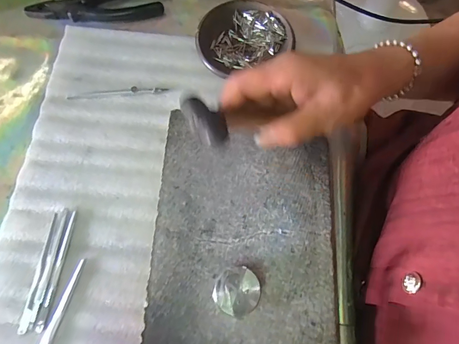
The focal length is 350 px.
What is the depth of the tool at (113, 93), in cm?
38.8
